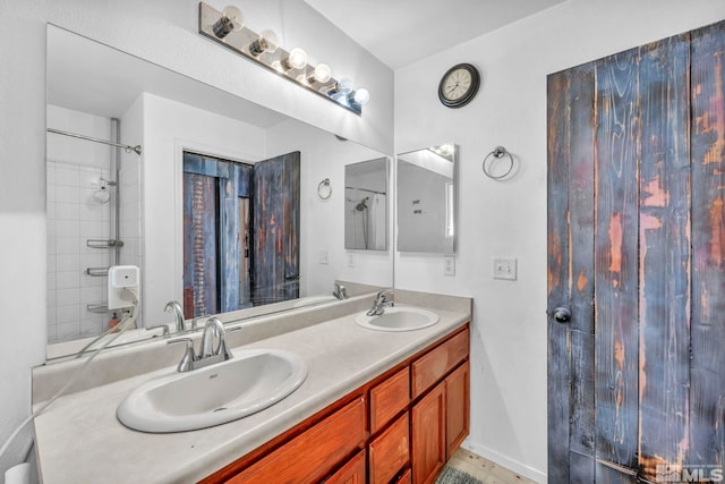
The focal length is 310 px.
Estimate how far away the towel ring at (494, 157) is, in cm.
172.0
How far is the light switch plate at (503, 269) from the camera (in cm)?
172.0
